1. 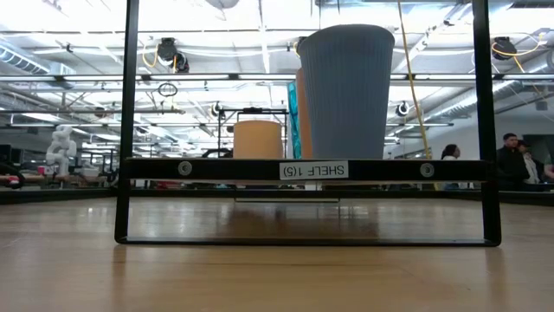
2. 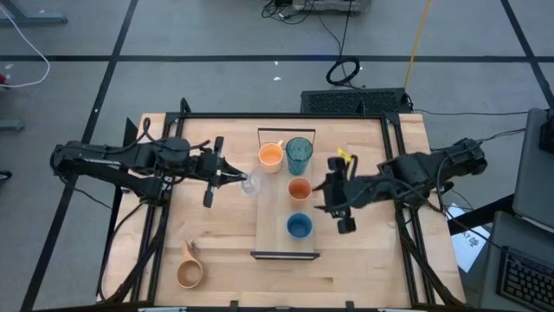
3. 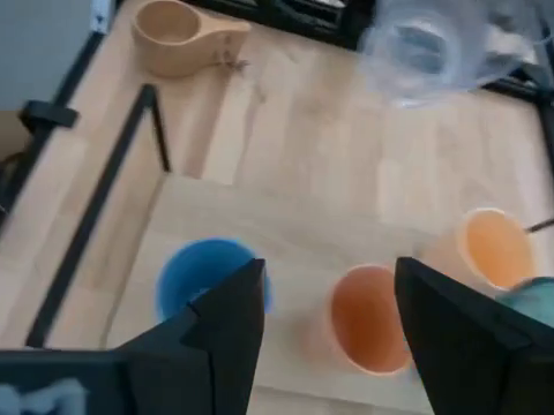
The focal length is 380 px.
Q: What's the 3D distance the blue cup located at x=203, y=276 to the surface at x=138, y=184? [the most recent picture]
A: About 0.171 m apart.
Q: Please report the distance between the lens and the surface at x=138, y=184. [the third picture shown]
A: The surface at x=138, y=184 sits about 0.448 m away.
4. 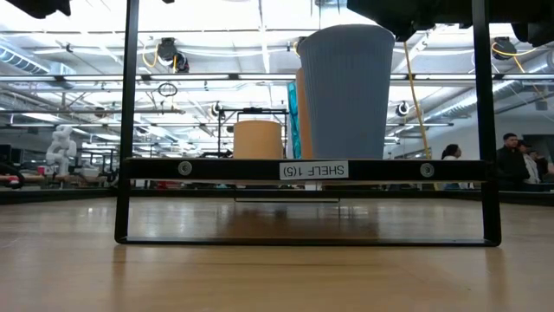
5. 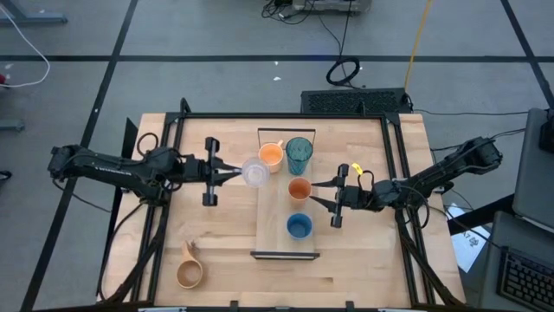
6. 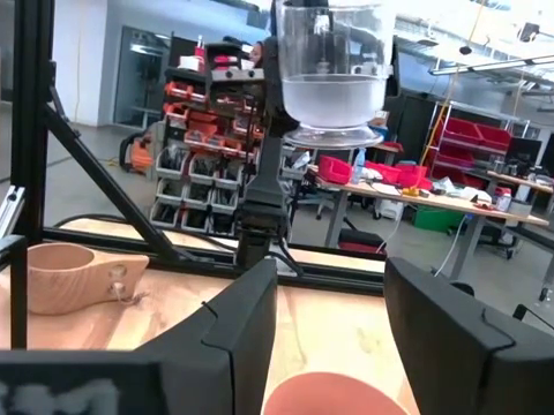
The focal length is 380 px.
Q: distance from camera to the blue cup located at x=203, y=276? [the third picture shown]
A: The depth is 0.339 m.
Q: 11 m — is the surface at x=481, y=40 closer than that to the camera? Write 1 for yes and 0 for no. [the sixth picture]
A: 1
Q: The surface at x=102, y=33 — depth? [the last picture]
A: 4.714 m.
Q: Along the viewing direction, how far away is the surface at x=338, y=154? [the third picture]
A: Around 0.521 m.
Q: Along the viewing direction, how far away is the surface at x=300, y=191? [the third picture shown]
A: 0.484 m, roughly.
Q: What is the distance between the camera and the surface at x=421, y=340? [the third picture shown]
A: About 0.087 m.
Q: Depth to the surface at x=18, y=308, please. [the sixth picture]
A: It's 0.277 m away.
